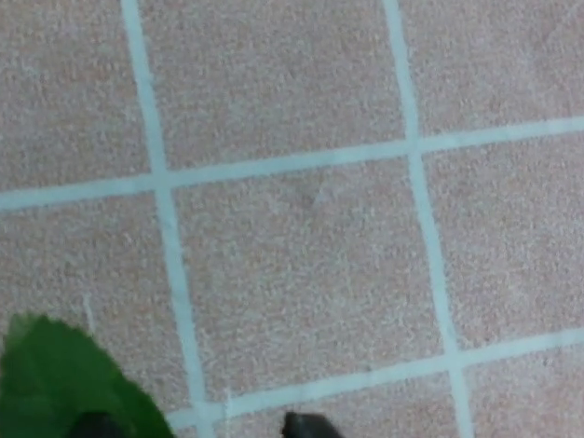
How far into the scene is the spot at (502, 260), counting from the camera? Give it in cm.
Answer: 18.6
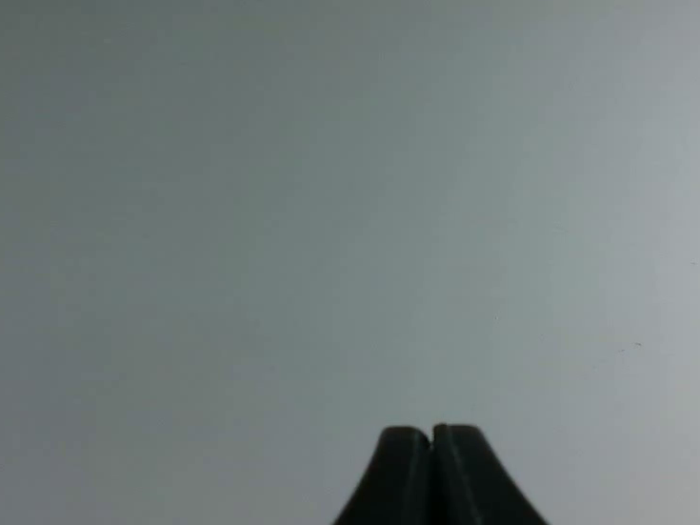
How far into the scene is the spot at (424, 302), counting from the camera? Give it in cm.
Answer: 34.4
